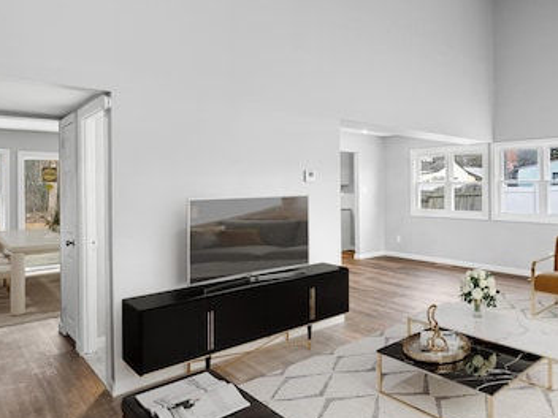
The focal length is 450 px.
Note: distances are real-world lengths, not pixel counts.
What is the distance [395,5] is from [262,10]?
1.93 m

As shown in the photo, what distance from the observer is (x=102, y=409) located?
3.35m

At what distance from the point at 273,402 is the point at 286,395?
125 millimetres

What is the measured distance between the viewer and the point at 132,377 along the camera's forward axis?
3.61 metres

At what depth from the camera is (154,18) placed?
11.8 ft

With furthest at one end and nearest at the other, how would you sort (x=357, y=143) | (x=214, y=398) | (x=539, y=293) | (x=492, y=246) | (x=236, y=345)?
1. (x=357, y=143)
2. (x=492, y=246)
3. (x=539, y=293)
4. (x=236, y=345)
5. (x=214, y=398)

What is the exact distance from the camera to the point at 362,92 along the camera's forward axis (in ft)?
15.9

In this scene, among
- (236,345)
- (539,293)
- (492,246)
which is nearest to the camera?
(236,345)

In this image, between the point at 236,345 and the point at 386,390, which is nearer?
the point at 386,390

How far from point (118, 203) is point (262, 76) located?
166cm

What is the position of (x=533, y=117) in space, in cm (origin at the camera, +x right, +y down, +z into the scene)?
(374, -134, 596)

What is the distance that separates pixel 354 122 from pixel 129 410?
11.7 ft

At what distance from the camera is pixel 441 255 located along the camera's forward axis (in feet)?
24.6

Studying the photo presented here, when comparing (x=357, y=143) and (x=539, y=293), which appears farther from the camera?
(x=357, y=143)

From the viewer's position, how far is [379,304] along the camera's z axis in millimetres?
5331

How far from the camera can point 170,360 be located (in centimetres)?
343

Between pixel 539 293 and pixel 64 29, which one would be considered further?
pixel 539 293

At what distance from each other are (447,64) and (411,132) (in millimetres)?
1158

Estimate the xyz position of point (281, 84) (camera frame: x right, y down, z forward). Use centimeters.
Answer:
(5, -119, 428)

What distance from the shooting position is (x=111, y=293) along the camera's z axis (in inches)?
141

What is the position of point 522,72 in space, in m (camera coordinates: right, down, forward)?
(3.63, -2.05, 6.04)

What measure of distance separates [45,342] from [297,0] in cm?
401

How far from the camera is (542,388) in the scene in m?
2.97
